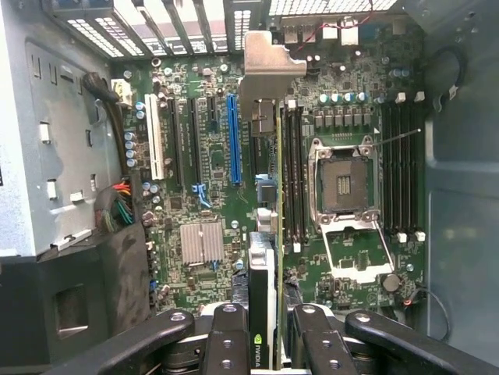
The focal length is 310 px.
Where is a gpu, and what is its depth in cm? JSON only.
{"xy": [262, 289], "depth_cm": 12.6}
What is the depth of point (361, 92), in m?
0.319
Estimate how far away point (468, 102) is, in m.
0.270
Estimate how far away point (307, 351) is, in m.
0.081
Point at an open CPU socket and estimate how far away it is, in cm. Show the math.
Pixel: (343, 183)
Edges: (310, 215), (379, 205)
Apparent size = √((379 − 310)² + (215 − 205)²) = 70 px
True size ≈ 7.7 cm
Distance = focal length × true size ÷ apparent size = 310 × 7.7 ÷ 70 = 34.1 cm
